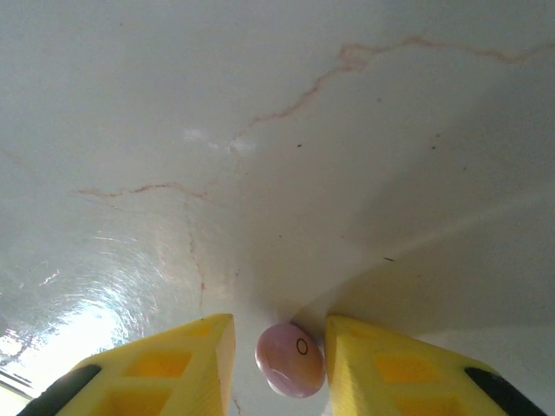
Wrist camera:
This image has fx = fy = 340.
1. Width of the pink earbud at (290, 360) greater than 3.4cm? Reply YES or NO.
NO
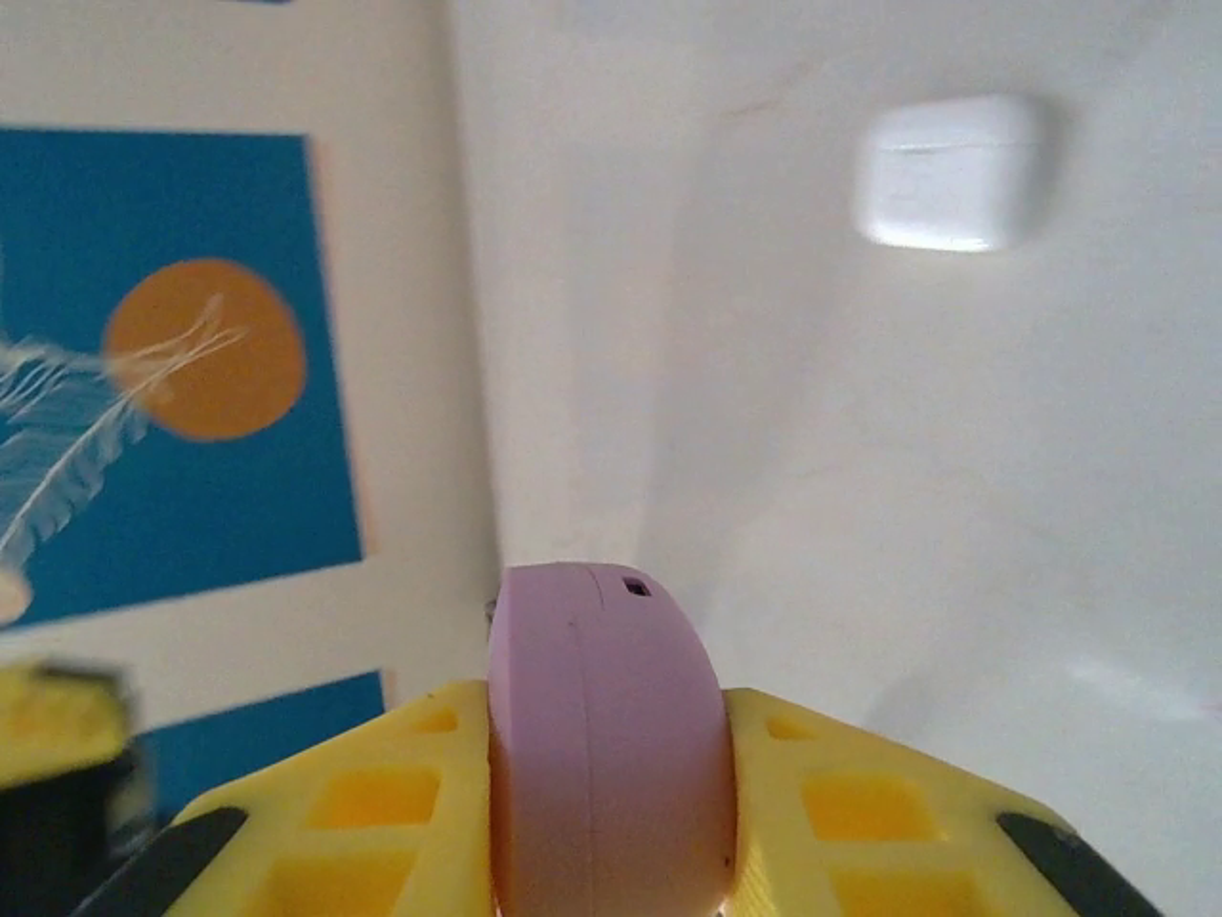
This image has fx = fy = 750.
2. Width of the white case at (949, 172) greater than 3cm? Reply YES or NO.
YES
